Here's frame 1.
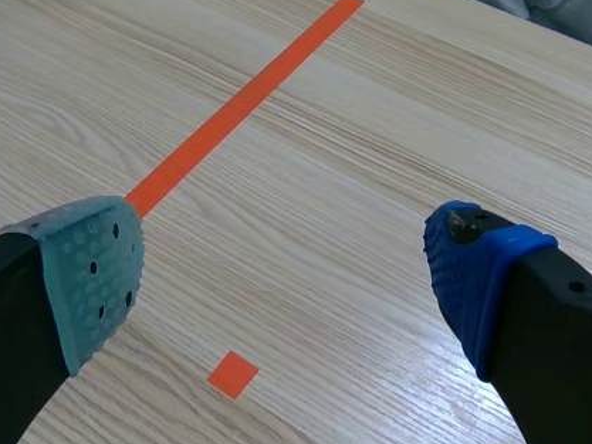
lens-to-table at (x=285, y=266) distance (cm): 33.5
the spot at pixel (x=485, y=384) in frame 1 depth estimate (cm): 29.5
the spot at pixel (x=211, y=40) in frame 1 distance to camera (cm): 45.0
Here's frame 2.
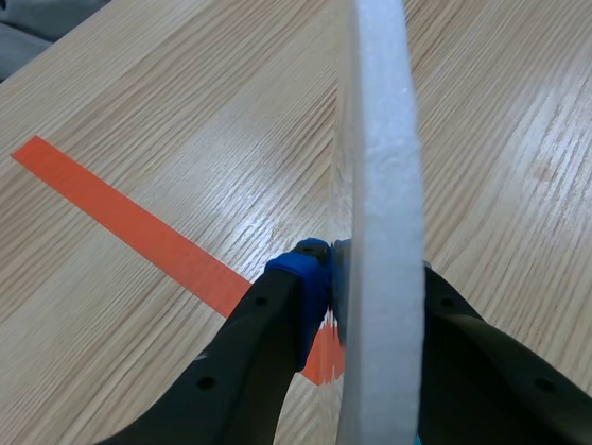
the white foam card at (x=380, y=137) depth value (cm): 6.6
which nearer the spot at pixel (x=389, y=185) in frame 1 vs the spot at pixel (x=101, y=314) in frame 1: spot at pixel (x=101, y=314) in frame 1
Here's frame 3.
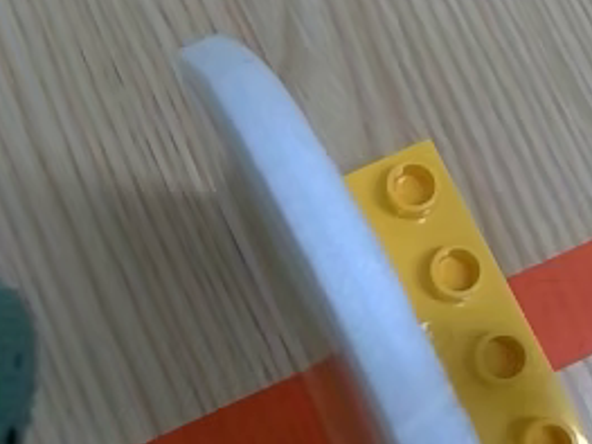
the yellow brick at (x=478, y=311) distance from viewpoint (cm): 14.5
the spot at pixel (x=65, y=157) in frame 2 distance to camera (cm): 25.6
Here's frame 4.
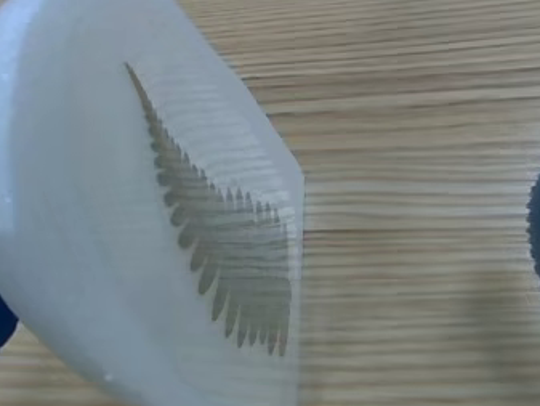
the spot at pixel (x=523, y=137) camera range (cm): 15.4
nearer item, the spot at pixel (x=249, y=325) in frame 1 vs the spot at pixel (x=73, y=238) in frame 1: spot at pixel (x=73, y=238) in frame 1
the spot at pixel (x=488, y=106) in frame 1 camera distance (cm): 41.4
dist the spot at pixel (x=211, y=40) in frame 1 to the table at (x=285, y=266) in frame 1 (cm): 21.6
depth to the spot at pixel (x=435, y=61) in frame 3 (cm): 18.1
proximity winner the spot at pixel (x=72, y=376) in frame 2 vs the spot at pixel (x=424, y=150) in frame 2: spot at pixel (x=72, y=376) in frame 2
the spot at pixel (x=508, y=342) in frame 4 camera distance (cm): 13.9
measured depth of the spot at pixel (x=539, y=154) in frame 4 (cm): 15.2
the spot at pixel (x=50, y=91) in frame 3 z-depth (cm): 18.7
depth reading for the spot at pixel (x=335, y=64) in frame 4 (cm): 17.4
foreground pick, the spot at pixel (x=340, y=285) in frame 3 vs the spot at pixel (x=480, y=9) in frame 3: spot at pixel (x=340, y=285) in frame 3
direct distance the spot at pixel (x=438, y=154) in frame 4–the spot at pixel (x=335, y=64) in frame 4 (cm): 3.9
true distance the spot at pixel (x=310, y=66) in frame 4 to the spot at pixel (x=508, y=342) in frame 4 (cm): 8.7
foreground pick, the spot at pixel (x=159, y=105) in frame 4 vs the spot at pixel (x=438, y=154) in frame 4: spot at pixel (x=159, y=105) in frame 4
